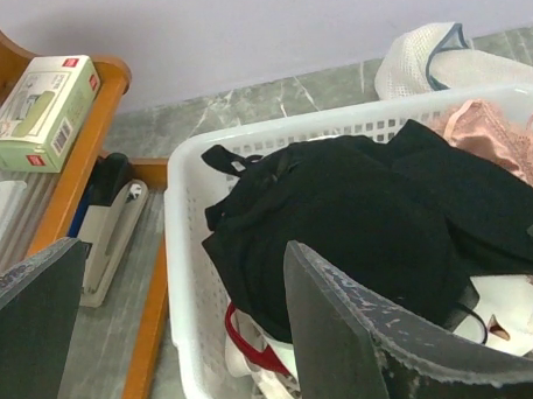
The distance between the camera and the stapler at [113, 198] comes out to 499 millimeters.
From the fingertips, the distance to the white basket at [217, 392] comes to 218 millimeters.
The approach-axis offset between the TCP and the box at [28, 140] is 185 millimeters.
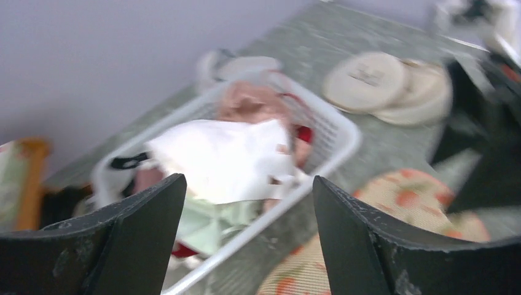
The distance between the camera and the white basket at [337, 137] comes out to 395 millimeters.
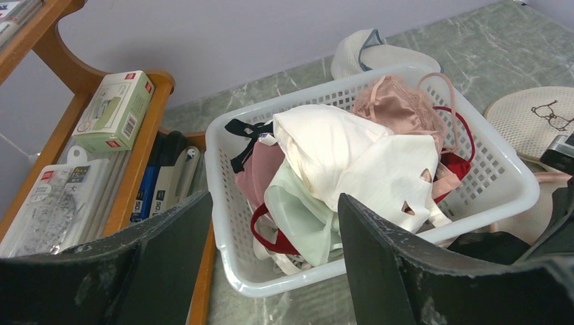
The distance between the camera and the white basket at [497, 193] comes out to 339 millimeters.
